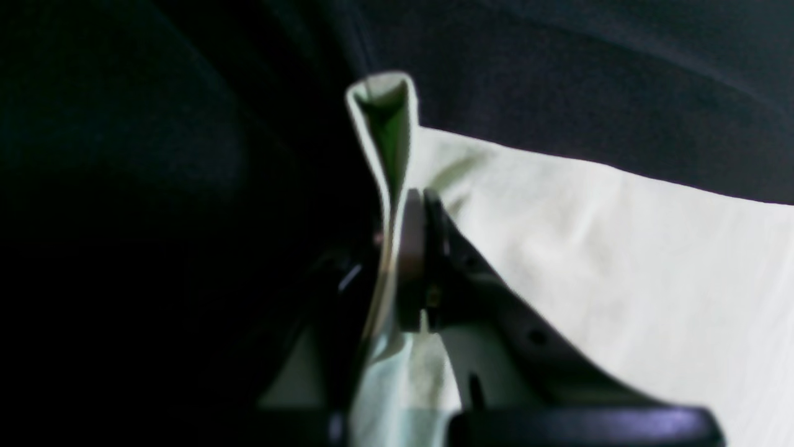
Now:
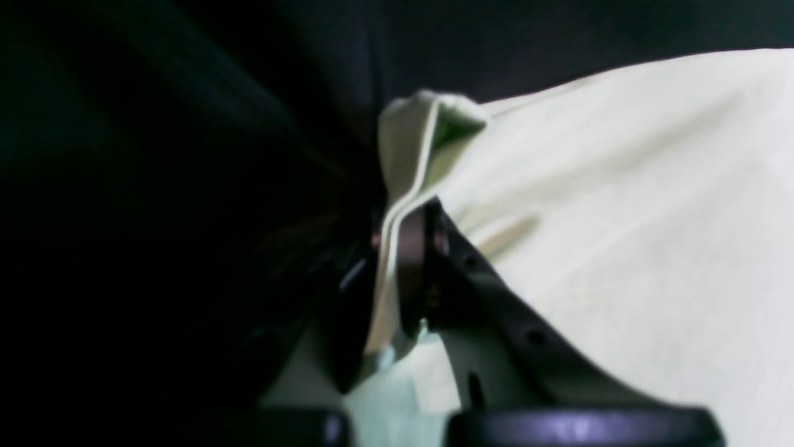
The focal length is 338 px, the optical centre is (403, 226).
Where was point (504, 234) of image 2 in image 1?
hidden
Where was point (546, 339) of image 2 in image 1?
on the gripper
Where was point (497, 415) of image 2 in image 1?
on the gripper
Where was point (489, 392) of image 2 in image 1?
on the gripper
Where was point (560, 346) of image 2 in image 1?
on the gripper
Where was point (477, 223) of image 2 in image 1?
hidden
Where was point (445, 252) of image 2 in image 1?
on the gripper
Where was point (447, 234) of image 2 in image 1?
on the gripper
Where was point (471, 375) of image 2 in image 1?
on the gripper
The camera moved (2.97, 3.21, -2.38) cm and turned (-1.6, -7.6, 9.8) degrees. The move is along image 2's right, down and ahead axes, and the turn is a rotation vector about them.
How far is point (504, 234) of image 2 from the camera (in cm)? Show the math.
Same point in image 1: hidden, so can't triangulate
Depth ~ 13.5 cm
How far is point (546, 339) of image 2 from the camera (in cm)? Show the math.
Same point in image 1: it moves with the camera, so can't triangulate
Depth ~ 6.4 cm
